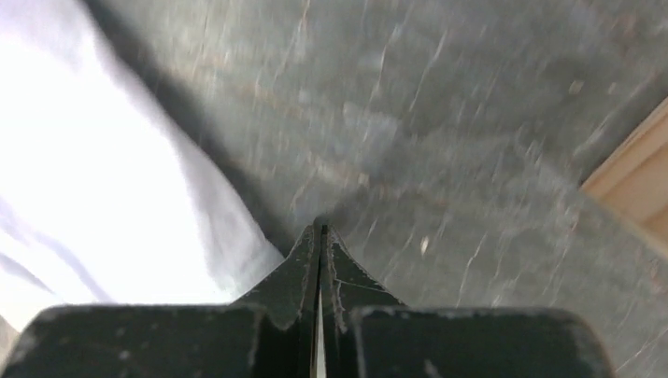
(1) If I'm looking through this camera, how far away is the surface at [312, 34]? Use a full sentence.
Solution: The depth of the surface at [312, 34] is 13.1 cm.
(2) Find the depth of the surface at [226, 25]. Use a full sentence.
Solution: The range from the camera to the surface at [226, 25] is 13.0 cm.
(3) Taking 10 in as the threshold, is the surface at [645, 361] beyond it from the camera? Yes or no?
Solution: no
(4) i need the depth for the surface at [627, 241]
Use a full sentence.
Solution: From where the picture was taken, the surface at [627, 241] is about 15.4 cm away.
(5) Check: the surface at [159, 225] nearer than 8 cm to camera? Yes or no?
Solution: no
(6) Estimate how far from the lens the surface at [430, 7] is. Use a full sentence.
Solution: The distance from the camera to the surface at [430, 7] is 12.8 cm.
